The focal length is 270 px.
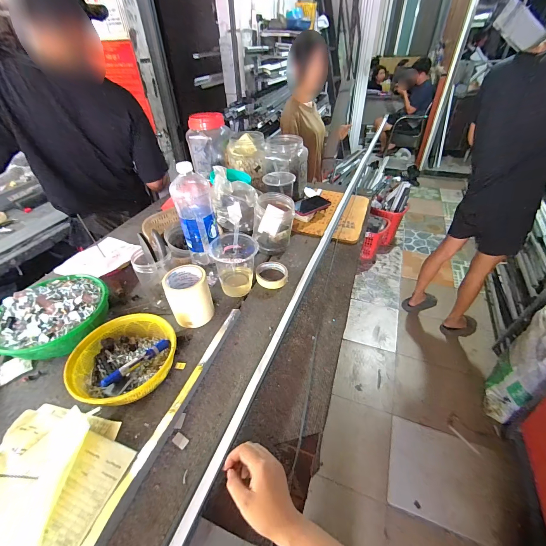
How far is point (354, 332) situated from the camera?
210.5 centimetres

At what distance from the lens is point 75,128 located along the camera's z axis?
39.76 inches

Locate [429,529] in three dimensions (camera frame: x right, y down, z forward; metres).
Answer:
(0.698, 1.142, 1.189)

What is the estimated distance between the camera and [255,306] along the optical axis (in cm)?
70.9

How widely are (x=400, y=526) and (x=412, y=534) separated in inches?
2.03

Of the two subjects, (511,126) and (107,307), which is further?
(511,126)

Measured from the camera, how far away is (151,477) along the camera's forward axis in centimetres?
42.6

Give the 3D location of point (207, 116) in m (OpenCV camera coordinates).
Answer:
(-0.278, -0.661, 1.181)

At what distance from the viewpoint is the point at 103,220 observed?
1.22m

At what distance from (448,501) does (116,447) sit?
5.116 feet

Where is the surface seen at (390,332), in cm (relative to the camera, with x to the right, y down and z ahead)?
(89.7, 45.7, 207.0)

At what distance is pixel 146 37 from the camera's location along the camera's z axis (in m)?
1.63

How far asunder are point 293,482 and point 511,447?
163.9 centimetres

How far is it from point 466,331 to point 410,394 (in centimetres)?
75.8

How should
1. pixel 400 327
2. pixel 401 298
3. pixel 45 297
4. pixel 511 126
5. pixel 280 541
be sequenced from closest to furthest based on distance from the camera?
1. pixel 280 541
2. pixel 45 297
3. pixel 511 126
4. pixel 400 327
5. pixel 401 298

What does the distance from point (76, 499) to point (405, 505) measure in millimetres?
1458

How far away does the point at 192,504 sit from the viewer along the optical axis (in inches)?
14.84

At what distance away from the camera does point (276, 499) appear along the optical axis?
36.7cm

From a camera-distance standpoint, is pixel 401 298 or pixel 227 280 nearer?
pixel 227 280

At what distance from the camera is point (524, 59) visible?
1334mm

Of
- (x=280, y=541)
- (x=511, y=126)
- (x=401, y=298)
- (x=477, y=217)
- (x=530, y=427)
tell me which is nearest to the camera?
(x=280, y=541)

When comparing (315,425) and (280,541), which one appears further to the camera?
(315,425)

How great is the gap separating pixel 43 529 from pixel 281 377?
40.6 centimetres
